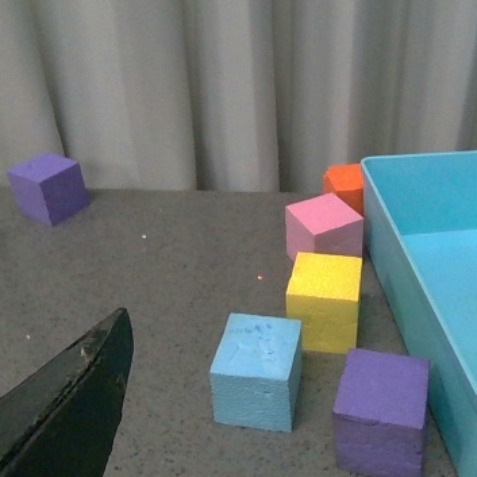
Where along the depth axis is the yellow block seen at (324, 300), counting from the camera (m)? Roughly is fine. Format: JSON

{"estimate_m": 0.43}

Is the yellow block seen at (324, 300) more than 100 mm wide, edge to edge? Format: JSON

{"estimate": false}

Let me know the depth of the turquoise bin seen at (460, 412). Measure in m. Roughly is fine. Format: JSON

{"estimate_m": 0.34}

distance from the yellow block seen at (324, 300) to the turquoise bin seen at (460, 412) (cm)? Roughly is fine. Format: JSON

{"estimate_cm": 13}

